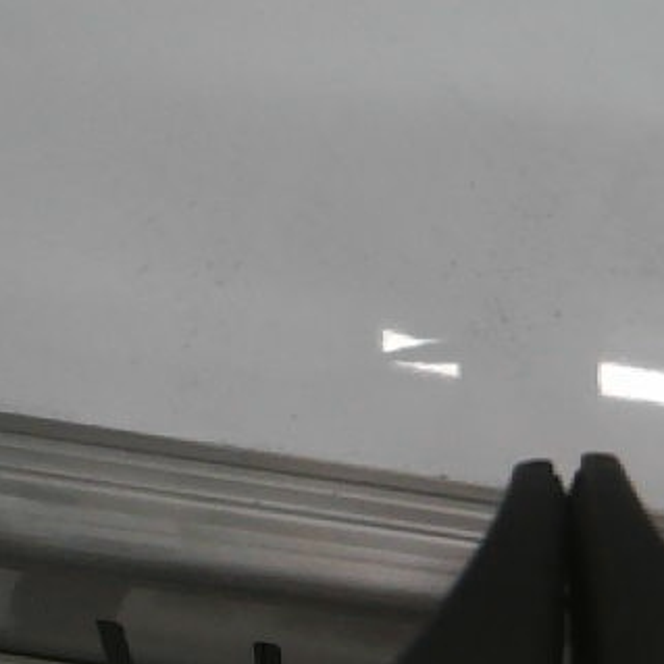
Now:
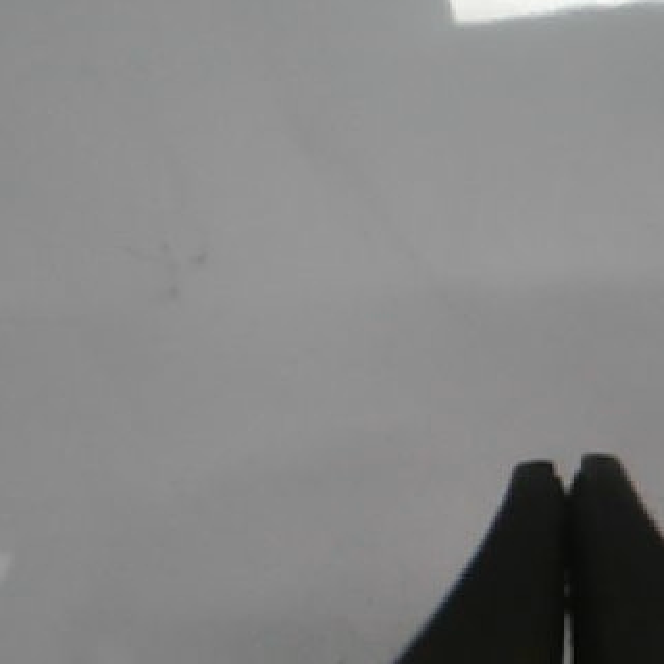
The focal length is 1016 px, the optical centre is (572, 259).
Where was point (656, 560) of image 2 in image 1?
on the gripper
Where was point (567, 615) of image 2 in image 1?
on the gripper
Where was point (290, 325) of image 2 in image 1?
out of view
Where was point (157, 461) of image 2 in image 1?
out of view
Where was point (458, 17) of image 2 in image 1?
out of view
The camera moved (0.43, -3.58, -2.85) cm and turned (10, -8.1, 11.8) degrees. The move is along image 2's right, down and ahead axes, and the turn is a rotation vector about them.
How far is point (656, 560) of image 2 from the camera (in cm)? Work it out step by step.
Same point in image 1: it moves with the camera, so can't triangulate
Depth by eye ≈ 8.9 cm
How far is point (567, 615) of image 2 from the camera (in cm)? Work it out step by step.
Same point in image 1: it moves with the camera, so can't triangulate
Depth by eye ≈ 8.6 cm
